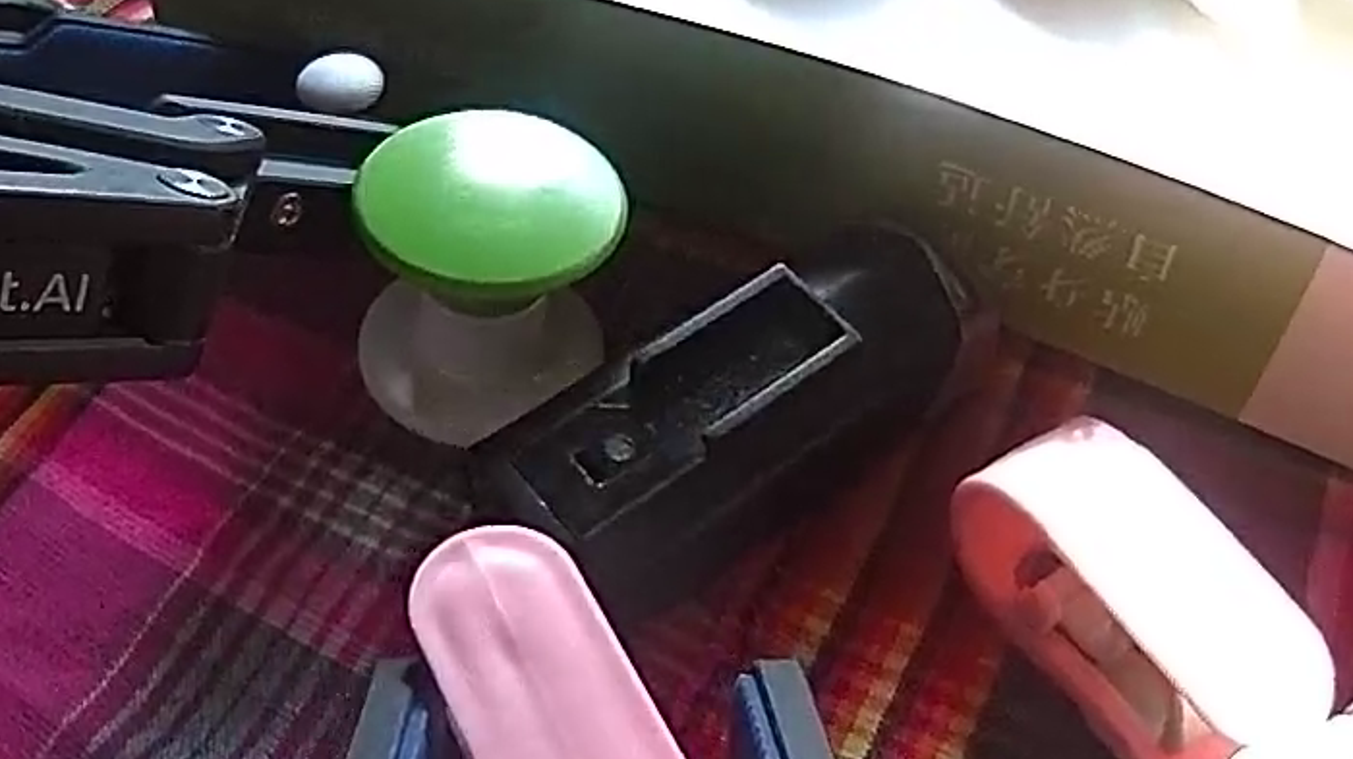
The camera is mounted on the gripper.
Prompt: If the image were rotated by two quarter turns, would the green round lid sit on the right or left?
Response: Right

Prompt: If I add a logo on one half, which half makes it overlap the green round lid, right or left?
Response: Left

